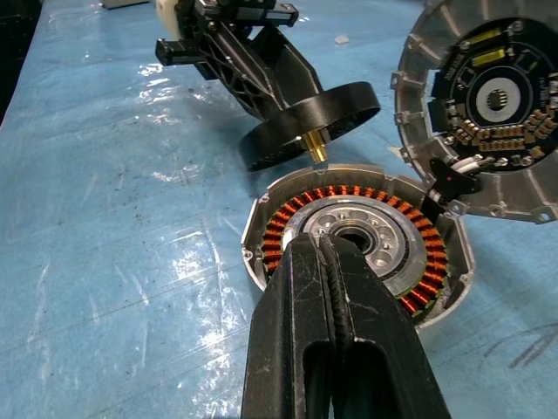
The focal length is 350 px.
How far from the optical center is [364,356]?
0.061m

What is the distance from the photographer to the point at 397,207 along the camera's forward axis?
0.164 meters

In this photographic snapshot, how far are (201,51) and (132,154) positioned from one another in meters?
0.092

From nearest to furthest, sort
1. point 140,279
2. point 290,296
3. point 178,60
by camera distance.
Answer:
point 290,296 < point 140,279 < point 178,60

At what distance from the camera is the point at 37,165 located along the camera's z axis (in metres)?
0.254

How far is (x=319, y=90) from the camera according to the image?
0.204 meters

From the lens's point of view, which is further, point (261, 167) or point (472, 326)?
point (261, 167)

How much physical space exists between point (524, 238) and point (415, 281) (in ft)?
0.295

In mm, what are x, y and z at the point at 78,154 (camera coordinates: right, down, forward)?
(-150, -43, 261)

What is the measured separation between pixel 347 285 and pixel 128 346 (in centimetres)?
11.7

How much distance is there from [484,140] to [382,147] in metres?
0.109

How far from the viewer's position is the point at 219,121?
0.283m

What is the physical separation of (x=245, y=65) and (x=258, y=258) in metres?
0.109

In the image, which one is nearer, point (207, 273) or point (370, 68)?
point (207, 273)

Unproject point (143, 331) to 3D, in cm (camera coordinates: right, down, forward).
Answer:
(-5.8, 5.4, 15.3)

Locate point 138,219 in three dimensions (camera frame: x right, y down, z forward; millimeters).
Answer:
(-80, 6, 203)

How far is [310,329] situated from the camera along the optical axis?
0.062m

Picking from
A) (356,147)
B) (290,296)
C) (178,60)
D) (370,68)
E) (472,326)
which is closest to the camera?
(290,296)

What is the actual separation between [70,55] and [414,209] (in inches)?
18.50

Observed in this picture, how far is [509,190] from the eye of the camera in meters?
0.128

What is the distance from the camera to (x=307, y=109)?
0.165 meters

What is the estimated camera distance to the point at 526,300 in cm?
15.2

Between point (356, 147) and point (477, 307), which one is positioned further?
point (356, 147)
